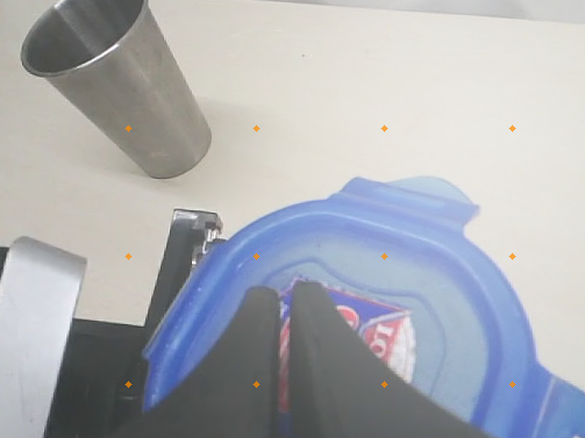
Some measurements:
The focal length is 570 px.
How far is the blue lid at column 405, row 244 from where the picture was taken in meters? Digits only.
0.131
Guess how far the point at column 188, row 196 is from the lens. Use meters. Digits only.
0.409
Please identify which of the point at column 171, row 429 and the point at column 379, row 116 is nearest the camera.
point at column 171, row 429
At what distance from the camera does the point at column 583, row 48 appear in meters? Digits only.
0.380
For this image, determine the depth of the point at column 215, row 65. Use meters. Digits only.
0.486
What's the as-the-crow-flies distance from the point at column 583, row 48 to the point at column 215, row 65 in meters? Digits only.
0.276
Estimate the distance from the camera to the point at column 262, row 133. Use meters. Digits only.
0.424
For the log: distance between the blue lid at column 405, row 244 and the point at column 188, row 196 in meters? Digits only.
0.296
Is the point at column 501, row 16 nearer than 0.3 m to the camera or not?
No.
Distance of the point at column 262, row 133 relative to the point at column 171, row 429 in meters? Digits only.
0.369
